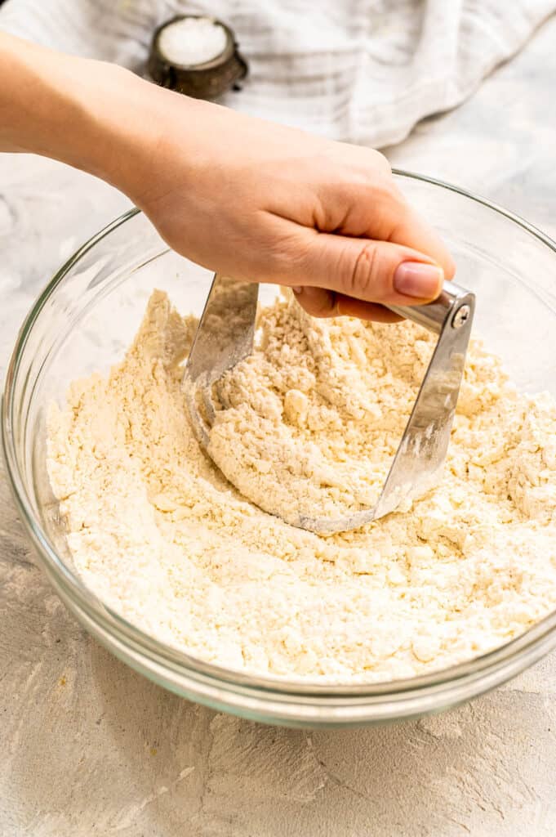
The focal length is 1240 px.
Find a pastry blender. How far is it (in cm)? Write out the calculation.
Position in the image: (424, 415)
Opposite edges: (194, 345), (452, 418)
Span in pixels = sqrt((452 - 194)^2 + (418 - 345)^2) = 268 px
Real span ≈ 9.8 cm
Depth = focal length * real span / span in pixels = 1240 * 9.8 / 268 = 45.3 cm
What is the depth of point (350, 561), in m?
0.447
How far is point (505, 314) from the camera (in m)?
0.526
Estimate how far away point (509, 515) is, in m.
0.454
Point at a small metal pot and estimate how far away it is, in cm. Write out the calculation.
Position in the image: (199, 73)
Opposite edges: (148, 62), (246, 71)
Span in pixels = sqrt((246 - 148)^2 + (71 - 62)^2) = 98 px
Real span ≈ 5.0 cm
Depth = focal length * real span / span in pixels = 1240 * 5.0 / 98 = 63.3 cm
